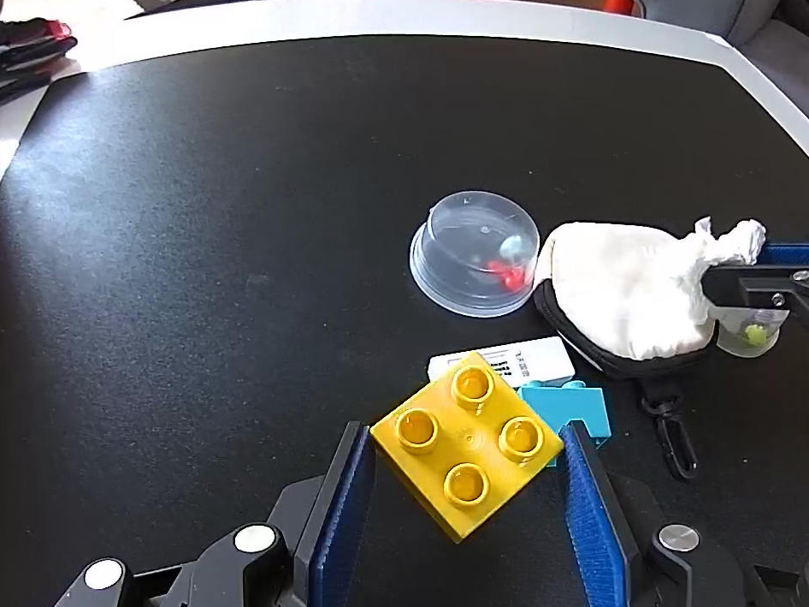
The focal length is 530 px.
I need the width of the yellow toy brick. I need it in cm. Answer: 3.1
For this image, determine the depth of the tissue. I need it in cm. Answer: 21.2
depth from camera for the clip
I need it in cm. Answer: 20.9
